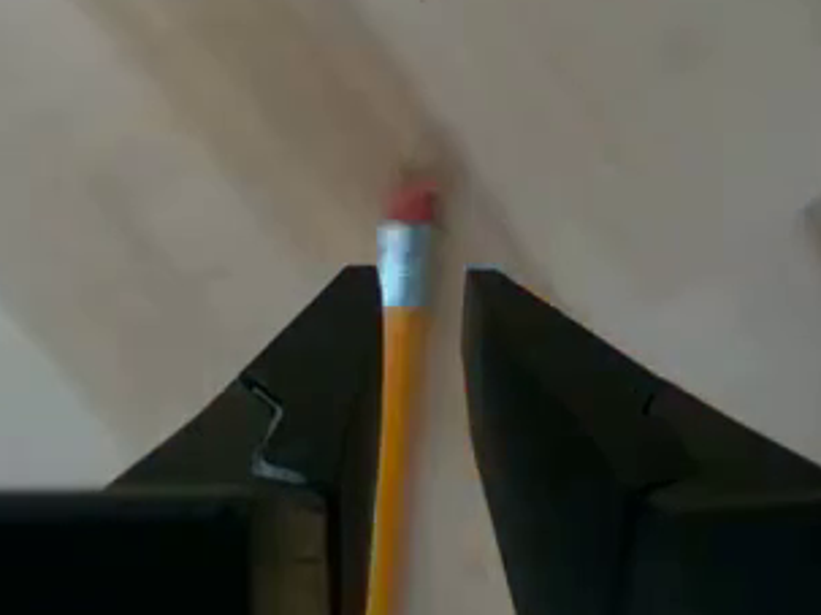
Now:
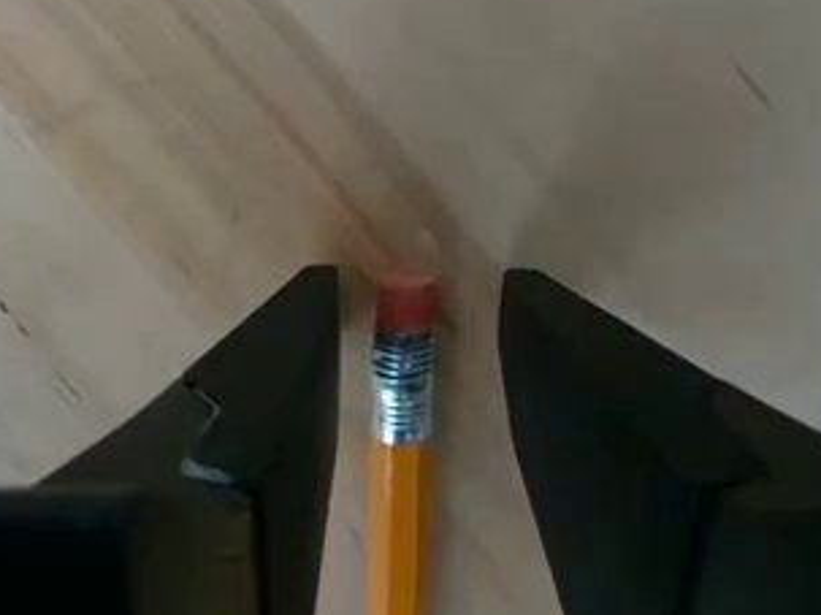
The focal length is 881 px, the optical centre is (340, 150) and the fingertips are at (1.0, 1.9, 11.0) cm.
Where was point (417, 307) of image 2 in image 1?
[414, 208]
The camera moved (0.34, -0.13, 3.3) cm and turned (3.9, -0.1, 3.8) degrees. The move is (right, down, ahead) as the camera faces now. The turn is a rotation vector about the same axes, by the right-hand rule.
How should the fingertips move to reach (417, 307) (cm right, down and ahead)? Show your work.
Match in image 1: (414, 208)
Lens distortion: small
With the camera's turn undone = (414, 208) rotated by (-3.9, 0.1, -3.8) degrees = (422, 263)
Disparity in y = 263 - 307 = -44 px
Pixels from centre = 263 - 150 = 113 px
Depth = (focal length * move down - pixels from centre * move ahead) / disparity = (881 * (-0.13) - 113 * 3.3) / (-44) = (-114.53 - 372.9) / (-44) = -487.43 / (-44) = 11.1 cm
Right of the camera = (x - centre x) * depth / focal length = (417 - 340) * 11.1 / 881 = 1.0 cm
Down from the camera = (y - centre y) * depth / focal length = (307 - 150) * 11.1 / 881 = 2.0 cm
Offset = (right, down, depth) - fingertips = (1.0, 2.0, 11.1) - (1.0, 1.9, 11.0) = (0.0, 0.1, 0.1) cm
Would closing now pinch that exact spot? yes
